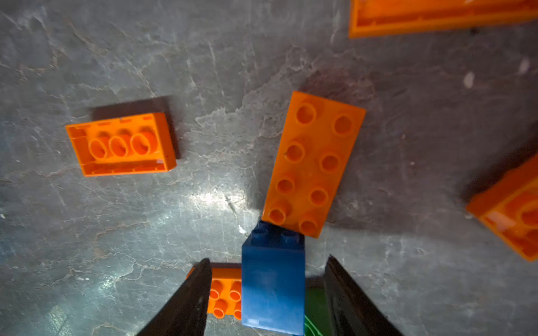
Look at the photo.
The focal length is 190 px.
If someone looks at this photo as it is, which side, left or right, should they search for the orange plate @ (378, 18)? Right
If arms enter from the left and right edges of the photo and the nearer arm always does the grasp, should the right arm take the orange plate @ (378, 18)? Yes
